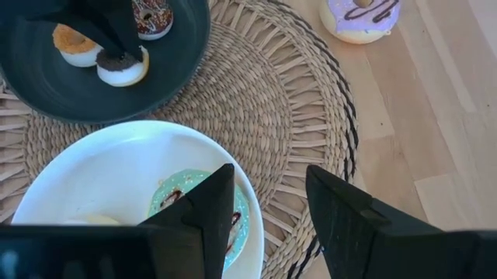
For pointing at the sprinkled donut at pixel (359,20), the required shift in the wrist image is up.
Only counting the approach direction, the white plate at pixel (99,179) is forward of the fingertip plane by 10.1 centimeters.
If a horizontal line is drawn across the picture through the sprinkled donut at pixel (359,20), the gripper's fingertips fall below it.
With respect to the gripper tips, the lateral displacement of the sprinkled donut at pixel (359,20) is 10.2 centimeters to the right.
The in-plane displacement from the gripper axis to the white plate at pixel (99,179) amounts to 14.3 centimeters to the left and 5.8 centimeters down.
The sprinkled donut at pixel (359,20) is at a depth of 25.1 centimeters.
